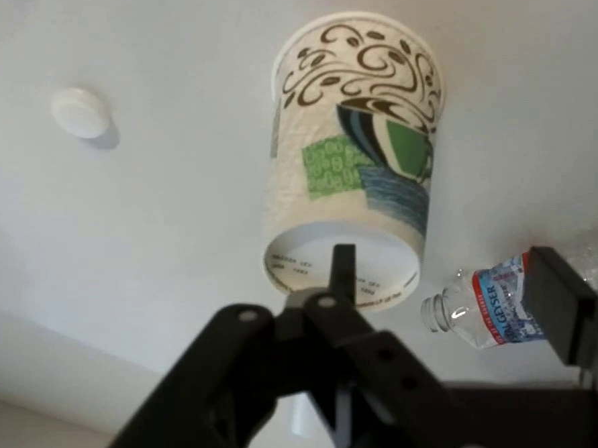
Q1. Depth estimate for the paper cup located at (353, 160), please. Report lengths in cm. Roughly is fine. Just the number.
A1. 17

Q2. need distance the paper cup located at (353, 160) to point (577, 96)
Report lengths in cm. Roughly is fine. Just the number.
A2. 14

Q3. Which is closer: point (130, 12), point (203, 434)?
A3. point (203, 434)

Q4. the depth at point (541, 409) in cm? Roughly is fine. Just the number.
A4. 9

